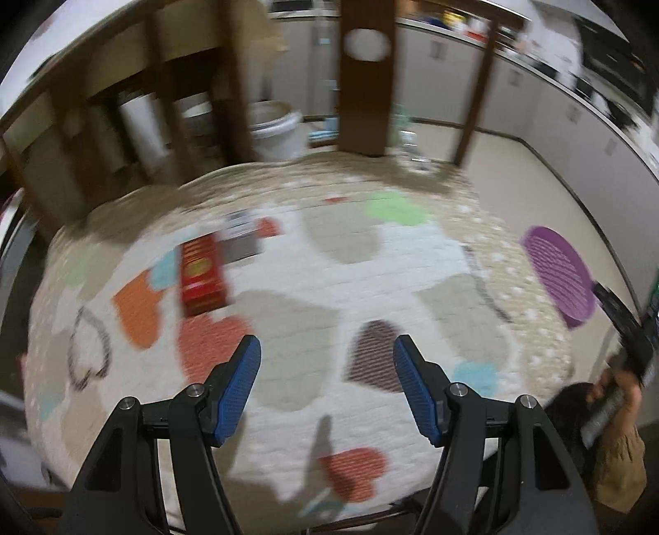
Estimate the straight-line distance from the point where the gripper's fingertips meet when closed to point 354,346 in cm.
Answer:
11.4

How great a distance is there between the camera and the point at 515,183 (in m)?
1.188

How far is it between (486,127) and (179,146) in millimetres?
2211

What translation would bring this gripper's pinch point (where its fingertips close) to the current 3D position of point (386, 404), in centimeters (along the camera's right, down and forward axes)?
(5.3, 8.3, 7.2)

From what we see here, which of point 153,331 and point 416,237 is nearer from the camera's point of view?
point 153,331

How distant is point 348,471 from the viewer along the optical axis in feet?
0.567

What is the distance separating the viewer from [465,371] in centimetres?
21.5

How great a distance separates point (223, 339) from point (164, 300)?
99 mm

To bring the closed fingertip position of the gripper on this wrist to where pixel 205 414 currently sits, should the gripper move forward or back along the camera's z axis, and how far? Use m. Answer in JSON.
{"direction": "back", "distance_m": 0.067}

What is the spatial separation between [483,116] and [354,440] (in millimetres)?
2227

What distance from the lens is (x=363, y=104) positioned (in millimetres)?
304

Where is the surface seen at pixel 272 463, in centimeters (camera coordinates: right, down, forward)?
(-4.9, 16.9, 17.5)

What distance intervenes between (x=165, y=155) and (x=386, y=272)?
1695 millimetres

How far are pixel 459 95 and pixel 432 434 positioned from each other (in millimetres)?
2022

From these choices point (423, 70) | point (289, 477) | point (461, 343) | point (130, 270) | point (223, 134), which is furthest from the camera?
point (423, 70)

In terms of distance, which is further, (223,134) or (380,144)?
(380,144)

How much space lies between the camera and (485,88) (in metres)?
0.253

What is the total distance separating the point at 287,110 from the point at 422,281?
89.9 centimetres

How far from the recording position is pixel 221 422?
0.064 metres

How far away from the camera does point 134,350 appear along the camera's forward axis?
0.222m

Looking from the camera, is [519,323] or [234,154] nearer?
[519,323]

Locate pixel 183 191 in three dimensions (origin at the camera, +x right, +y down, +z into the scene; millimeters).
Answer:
(-215, -123, 322)

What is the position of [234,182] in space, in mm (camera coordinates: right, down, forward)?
(-142, -139, 351)

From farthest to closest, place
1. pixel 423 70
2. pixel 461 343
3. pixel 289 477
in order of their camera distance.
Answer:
pixel 423 70, pixel 461 343, pixel 289 477

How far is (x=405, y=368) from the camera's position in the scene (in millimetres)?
96

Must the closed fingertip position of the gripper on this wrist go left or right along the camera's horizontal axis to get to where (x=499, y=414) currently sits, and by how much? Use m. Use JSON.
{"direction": "right", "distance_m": 0.055}

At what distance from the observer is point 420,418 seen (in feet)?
0.233
